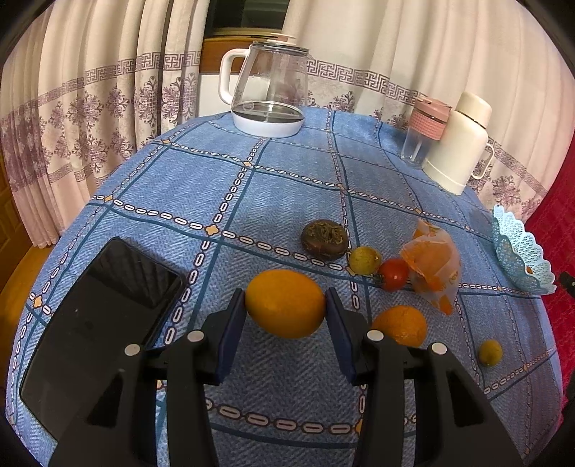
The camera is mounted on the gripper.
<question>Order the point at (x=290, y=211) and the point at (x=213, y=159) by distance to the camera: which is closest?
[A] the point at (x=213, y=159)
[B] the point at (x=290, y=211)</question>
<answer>[B] the point at (x=290, y=211)</answer>
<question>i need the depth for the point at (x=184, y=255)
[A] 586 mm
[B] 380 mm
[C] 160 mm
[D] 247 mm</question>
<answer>[C] 160 mm</answer>
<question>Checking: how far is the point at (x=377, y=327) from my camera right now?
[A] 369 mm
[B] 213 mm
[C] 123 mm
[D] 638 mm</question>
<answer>[C] 123 mm</answer>
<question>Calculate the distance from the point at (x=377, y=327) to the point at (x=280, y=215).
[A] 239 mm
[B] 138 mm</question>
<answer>[B] 138 mm</answer>
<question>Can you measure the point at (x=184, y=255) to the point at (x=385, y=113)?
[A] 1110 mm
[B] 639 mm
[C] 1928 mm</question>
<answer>[B] 639 mm</answer>
